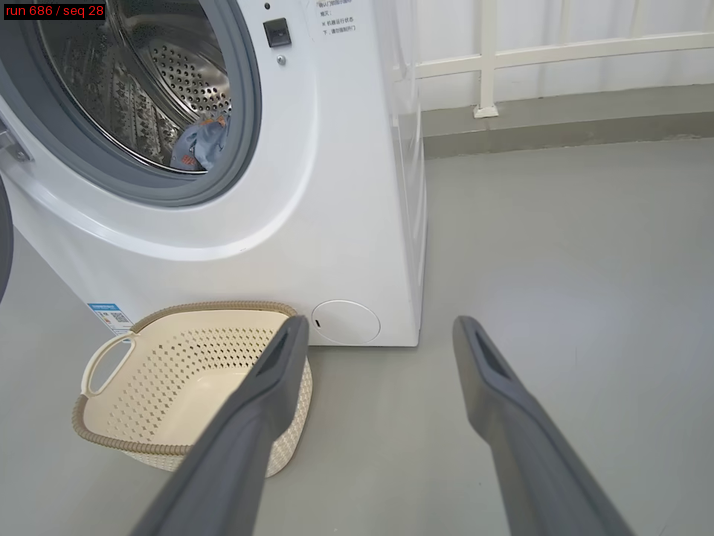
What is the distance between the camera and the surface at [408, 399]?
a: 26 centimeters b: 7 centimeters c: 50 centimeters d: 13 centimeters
c
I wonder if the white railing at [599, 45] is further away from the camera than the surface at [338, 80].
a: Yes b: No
a
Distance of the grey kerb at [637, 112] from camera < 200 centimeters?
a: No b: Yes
b
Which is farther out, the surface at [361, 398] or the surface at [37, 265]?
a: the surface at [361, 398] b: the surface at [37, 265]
b
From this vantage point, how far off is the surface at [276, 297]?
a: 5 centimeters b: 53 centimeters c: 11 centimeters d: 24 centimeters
b
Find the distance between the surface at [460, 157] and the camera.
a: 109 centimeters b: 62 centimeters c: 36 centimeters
a
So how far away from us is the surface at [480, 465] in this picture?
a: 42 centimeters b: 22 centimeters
a
